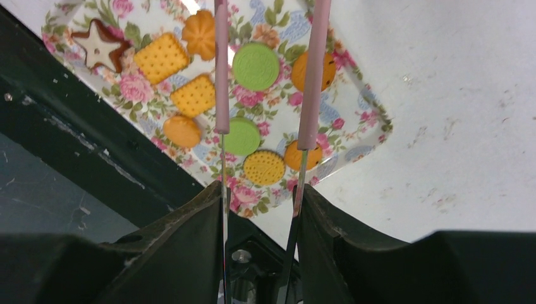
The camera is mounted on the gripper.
Would the gripper still be short of the green round at (x=255, y=60) after advancing 4 in in the direction it points? -> yes
fingertips to the orange round at (x=298, y=68), forward component along the approach axis only? I need it in inches. Roughly is fine. -> 6
Tell me which way, left or right, the TCP should go for the orange round at (x=298, y=68). -> right
